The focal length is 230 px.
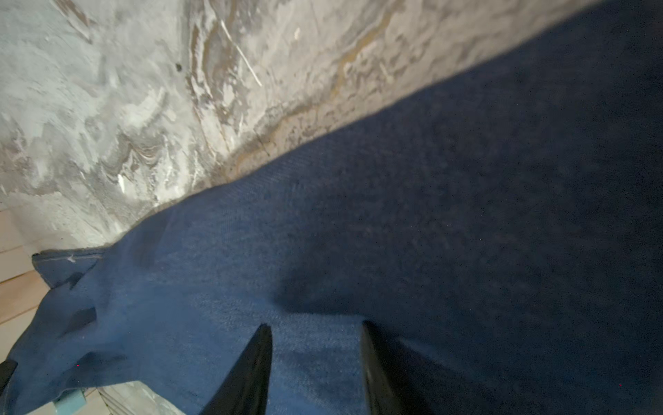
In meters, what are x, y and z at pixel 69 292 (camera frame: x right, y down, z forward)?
(-0.287, 0.094, 0.267)

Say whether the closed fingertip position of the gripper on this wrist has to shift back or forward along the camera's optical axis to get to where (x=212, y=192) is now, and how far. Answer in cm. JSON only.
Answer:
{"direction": "forward", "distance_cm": 2.7}

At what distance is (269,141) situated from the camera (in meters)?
0.095

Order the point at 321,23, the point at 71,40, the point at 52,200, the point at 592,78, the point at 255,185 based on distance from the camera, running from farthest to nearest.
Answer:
the point at 52,200 → the point at 71,40 → the point at 255,185 → the point at 321,23 → the point at 592,78

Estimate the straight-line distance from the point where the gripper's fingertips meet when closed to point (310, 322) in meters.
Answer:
0.011

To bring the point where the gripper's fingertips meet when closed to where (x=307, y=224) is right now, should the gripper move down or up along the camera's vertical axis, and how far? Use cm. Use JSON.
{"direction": "up", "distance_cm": 4.3}

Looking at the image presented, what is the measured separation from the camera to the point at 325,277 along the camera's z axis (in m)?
0.097

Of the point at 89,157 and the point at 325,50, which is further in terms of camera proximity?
the point at 89,157

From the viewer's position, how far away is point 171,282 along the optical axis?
15.7 centimetres

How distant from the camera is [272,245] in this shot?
0.108m

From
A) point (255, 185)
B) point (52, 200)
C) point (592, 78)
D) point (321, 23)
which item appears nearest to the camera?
point (592, 78)

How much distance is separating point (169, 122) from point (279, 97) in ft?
0.235

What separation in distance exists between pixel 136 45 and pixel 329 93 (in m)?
0.107

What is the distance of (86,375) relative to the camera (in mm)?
269

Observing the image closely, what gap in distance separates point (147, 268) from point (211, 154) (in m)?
0.110

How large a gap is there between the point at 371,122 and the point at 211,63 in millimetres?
72

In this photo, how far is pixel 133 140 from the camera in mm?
141

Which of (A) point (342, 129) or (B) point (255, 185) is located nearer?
(A) point (342, 129)

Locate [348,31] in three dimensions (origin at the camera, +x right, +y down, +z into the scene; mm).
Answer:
(9, -48, 69)

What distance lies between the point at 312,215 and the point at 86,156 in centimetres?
19.8

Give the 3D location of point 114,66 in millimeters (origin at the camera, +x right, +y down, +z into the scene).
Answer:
(-112, -71, 127)

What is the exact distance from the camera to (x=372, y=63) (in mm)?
69

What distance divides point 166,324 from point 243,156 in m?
0.155

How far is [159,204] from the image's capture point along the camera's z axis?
15.1cm

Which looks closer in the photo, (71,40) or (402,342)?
(402,342)

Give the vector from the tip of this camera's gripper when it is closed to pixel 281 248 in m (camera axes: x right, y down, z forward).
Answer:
(-0.017, -0.032, 0.010)

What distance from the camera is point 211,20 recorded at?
9.0 cm
